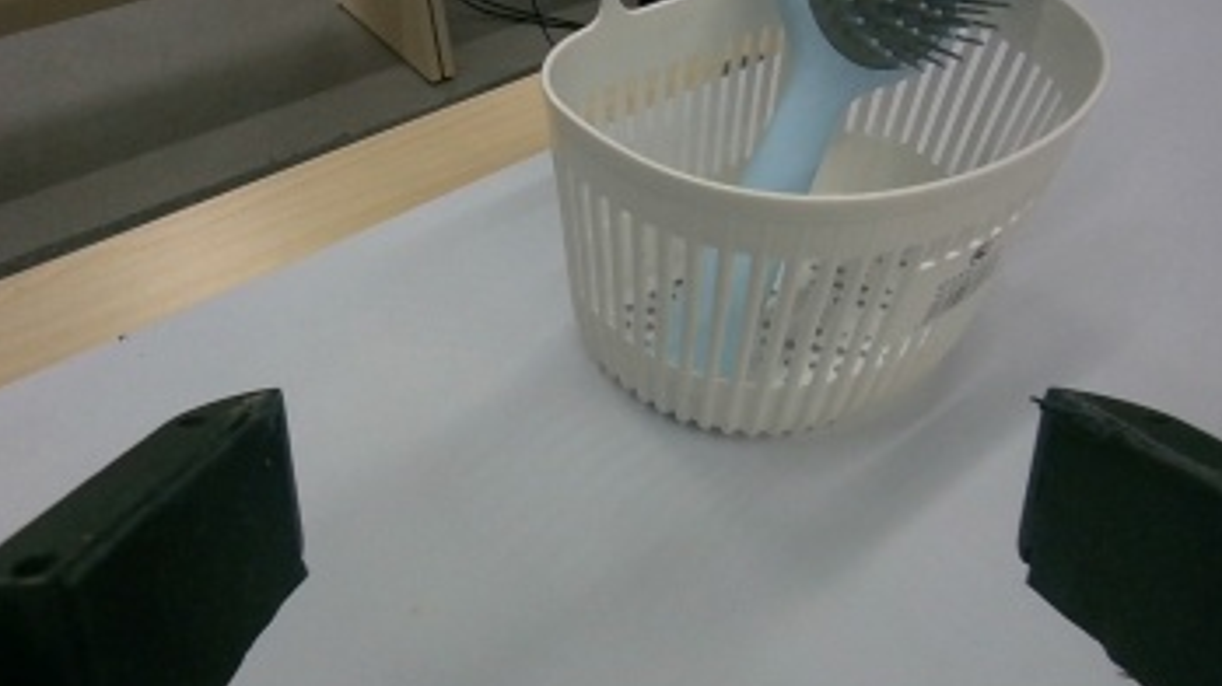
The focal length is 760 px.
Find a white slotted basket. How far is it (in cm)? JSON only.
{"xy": [863, 257], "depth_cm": 17.9}
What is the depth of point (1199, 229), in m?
0.316
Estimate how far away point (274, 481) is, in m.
0.087
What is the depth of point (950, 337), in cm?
24.4
